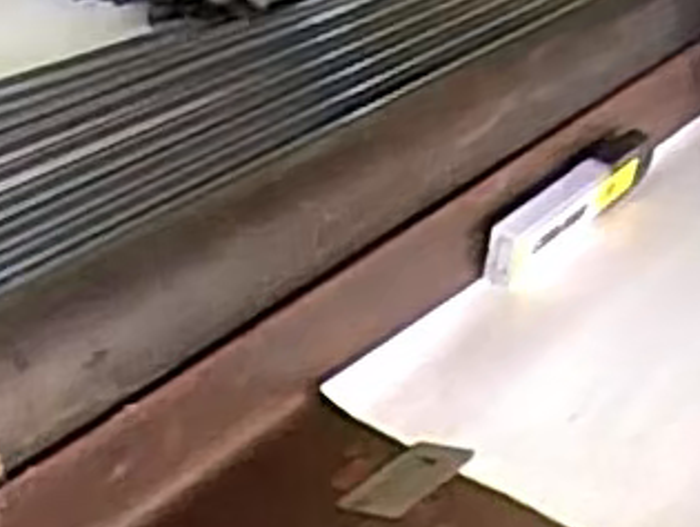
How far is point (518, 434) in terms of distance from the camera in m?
0.464

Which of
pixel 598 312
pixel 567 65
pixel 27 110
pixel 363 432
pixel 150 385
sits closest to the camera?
pixel 150 385

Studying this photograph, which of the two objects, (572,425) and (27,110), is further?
(27,110)

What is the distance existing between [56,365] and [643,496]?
0.622 feet

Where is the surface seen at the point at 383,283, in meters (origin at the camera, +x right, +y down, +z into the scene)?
(0.012, 0.007, 0.493)

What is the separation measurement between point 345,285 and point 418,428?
0.055m

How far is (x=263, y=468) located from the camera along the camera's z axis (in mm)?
448

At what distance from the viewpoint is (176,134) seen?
83.1cm

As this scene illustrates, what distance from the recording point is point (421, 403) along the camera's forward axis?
471 mm

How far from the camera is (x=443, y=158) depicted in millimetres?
526

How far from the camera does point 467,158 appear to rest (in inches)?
21.08

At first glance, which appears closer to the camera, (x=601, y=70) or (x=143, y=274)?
(x=143, y=274)

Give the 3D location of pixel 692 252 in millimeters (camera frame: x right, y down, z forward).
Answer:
(140, -5, 572)

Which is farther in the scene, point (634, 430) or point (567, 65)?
point (567, 65)

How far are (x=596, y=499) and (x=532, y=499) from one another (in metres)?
0.020

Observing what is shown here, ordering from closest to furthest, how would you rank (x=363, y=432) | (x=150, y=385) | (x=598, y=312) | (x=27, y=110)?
(x=150, y=385)
(x=363, y=432)
(x=598, y=312)
(x=27, y=110)

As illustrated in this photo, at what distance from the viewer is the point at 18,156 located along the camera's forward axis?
749 mm

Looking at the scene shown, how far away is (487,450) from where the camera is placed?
45.5 centimetres

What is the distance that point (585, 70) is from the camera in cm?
60.0

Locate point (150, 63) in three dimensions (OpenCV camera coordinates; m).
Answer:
(-0.115, -0.114, 0.781)

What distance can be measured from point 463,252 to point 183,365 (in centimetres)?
15.3

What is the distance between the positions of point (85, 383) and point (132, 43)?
40.3 cm
